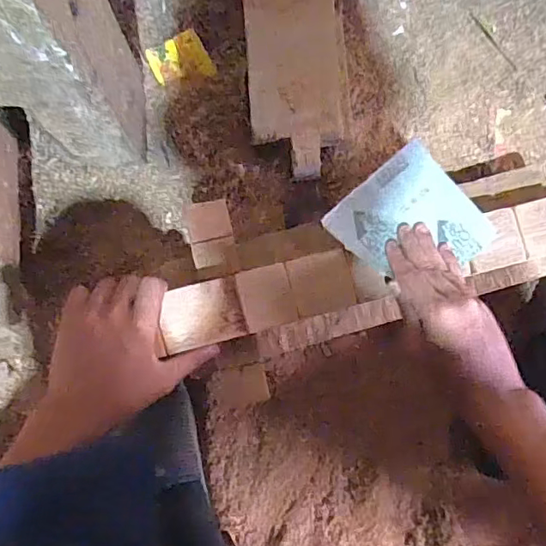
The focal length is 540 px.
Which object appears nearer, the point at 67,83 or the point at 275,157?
the point at 67,83

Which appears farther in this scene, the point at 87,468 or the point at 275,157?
the point at 275,157

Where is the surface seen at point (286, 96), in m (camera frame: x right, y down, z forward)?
(0.014, -0.180, 0.545)

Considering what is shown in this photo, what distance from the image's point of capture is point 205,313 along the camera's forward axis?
443mm

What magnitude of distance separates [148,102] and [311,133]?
6.98 inches

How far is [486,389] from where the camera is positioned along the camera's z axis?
1.280 feet

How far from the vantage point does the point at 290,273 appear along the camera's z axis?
45.3cm

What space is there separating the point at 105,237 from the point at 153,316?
18.0cm

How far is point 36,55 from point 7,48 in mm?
18

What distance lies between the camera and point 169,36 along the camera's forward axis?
0.58 metres

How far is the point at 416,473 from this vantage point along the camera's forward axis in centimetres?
57.1

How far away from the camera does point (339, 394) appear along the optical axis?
57.3cm

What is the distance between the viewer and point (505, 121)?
2.007 feet

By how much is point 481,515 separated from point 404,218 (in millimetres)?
335

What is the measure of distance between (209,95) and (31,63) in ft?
0.75

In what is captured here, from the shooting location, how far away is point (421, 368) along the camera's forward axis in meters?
0.58

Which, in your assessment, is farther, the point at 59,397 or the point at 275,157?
the point at 275,157

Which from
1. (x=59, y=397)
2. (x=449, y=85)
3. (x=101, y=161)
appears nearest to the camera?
(x=59, y=397)

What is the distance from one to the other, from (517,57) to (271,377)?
1.501ft

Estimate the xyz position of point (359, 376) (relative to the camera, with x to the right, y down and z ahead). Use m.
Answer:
(0.093, 0.112, 0.578)

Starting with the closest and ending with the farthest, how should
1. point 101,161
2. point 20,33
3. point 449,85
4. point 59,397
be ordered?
point 20,33 → point 59,397 → point 101,161 → point 449,85

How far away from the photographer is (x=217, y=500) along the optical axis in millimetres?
541

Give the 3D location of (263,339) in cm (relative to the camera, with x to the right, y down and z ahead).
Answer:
(-0.9, 6.3, 50.7)
